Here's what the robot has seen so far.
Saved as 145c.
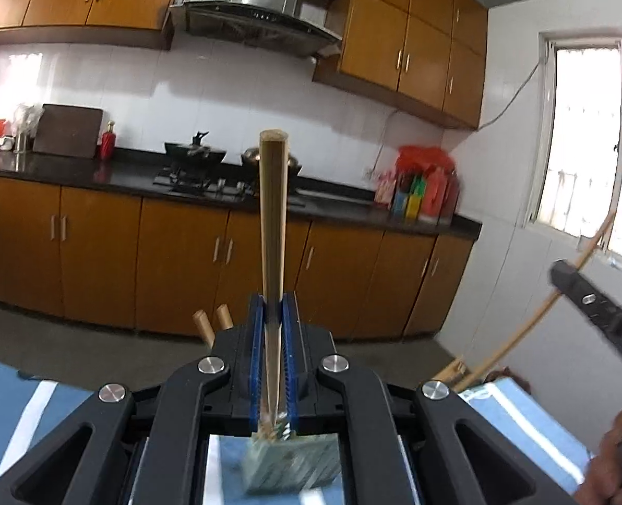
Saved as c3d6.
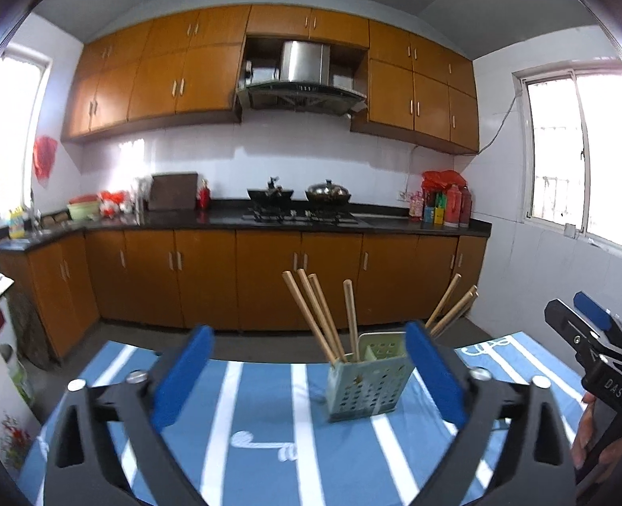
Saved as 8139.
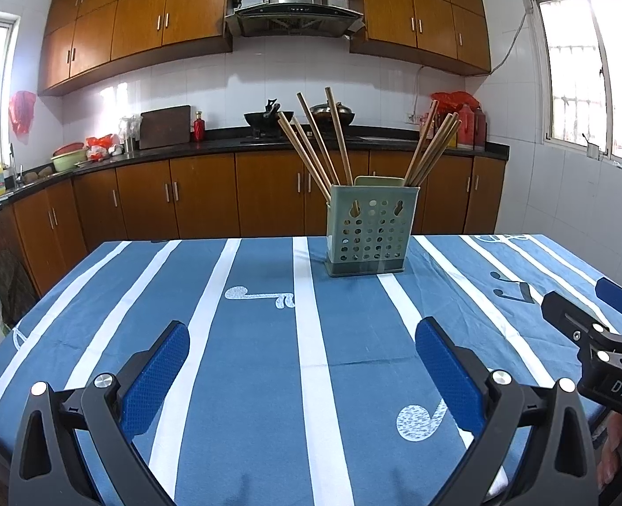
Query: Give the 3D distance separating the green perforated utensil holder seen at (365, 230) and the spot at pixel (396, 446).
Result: 0.29 meters.
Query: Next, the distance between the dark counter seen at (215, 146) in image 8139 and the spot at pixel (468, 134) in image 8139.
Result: 1.79 meters.
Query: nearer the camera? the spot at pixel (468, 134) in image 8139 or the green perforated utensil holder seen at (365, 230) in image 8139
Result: The green perforated utensil holder seen at (365, 230) in image 8139.
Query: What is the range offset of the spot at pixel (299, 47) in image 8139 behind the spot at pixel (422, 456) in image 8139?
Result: 1.44 meters.
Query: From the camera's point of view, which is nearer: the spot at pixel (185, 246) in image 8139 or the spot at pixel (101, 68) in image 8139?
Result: The spot at pixel (185, 246) in image 8139.
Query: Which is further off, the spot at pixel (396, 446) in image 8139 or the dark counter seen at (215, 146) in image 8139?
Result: The dark counter seen at (215, 146) in image 8139.
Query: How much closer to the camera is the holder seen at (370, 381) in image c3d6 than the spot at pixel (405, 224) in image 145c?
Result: 1.47 meters.
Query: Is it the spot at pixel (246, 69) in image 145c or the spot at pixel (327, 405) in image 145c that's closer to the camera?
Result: The spot at pixel (327, 405) in image 145c.
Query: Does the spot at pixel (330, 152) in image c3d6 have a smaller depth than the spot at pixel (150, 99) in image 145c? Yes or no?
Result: No.
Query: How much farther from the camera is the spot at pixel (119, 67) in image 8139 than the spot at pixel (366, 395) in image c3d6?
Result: 0.93 meters.
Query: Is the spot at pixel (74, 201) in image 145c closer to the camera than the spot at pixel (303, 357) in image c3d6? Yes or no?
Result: Yes.
